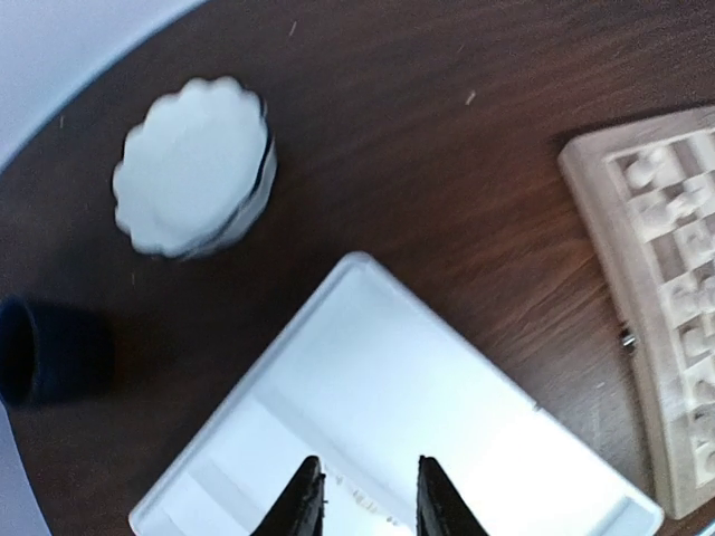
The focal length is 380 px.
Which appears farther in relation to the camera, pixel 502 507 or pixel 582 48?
pixel 582 48

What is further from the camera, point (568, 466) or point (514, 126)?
point (514, 126)

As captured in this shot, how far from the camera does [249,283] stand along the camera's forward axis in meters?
0.265

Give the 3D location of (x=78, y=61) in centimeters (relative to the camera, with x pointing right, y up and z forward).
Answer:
(-36.6, 27.6, 32.5)

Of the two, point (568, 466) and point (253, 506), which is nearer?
point (568, 466)

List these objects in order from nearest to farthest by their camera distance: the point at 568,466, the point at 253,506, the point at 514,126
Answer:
1. the point at 568,466
2. the point at 253,506
3. the point at 514,126

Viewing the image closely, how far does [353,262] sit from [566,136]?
19.6 cm

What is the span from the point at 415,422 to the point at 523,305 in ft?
0.346

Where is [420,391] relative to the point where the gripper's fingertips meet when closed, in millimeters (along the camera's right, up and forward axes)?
(33, -19, 141)

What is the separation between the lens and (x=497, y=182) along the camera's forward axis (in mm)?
254

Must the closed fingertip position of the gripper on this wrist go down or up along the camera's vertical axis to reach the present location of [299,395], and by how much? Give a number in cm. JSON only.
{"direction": "down", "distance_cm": 2.6}

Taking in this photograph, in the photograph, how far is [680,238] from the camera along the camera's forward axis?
8.03 inches

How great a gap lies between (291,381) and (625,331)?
0.763 feet

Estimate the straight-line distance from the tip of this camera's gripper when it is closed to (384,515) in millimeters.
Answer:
167

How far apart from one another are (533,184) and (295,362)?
20.9cm

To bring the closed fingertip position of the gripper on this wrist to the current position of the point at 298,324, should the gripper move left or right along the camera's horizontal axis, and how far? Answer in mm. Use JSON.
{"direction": "left", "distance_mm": 41}

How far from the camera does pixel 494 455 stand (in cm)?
22.0

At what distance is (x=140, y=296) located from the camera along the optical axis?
0.906 ft

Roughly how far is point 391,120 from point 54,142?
0.413 meters

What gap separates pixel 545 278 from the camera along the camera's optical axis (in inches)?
9.39

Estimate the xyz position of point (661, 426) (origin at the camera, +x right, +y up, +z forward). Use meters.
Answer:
(0.198, -0.099, 0.187)

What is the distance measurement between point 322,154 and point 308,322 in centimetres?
13.2

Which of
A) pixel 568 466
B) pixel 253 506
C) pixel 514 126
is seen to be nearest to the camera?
pixel 568 466

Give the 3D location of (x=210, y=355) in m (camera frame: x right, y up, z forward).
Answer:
(-0.117, -0.057, 0.260)

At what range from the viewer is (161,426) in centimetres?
25.6

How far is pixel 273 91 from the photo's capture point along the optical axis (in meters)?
0.292

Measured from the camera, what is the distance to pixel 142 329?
271 millimetres
